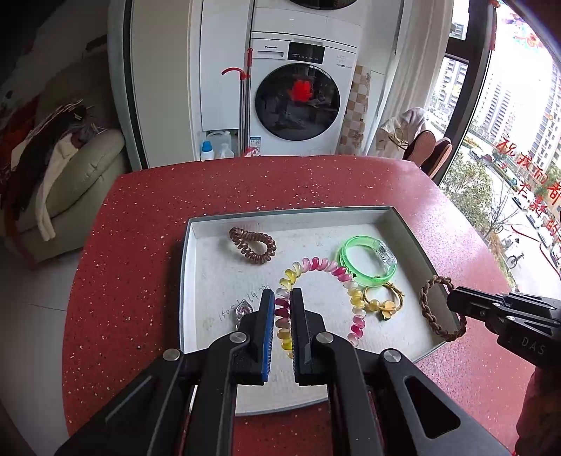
**Question:** What is the distance between the camera and the surface at 261,176? (Unit: cm)
**Answer:** approximately 37.5 cm

**Question:** Distance of the surface at 121,105 from the lens? (Unit: cm)
**Answer:** approximately 62.3 cm

**Question:** Give me the depth of the surface at 457,291. (Unit: cm)
**Answer:** approximately 13.3 cm

